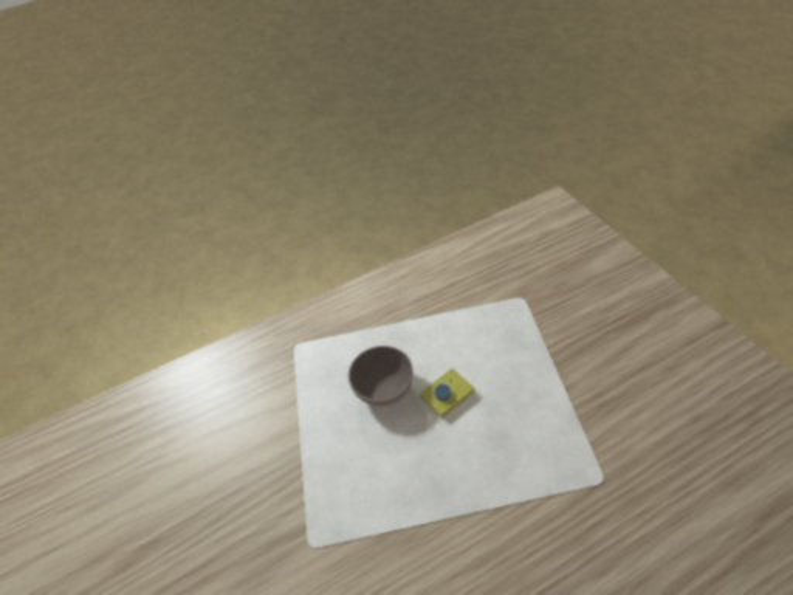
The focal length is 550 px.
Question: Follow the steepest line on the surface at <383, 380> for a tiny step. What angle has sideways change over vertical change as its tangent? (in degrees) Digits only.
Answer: 90

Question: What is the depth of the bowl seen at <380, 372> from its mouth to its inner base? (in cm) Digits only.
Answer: 4

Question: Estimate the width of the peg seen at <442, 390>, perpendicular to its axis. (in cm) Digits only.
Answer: 2

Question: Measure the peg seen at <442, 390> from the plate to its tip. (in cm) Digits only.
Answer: 1

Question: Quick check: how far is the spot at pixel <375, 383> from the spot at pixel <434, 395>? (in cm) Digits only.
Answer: 9

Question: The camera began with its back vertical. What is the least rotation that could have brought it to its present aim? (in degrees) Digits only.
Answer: 49

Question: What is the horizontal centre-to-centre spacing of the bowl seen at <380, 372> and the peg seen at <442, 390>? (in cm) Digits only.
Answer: 9

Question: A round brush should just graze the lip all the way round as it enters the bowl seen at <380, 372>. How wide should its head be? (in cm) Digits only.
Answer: 9

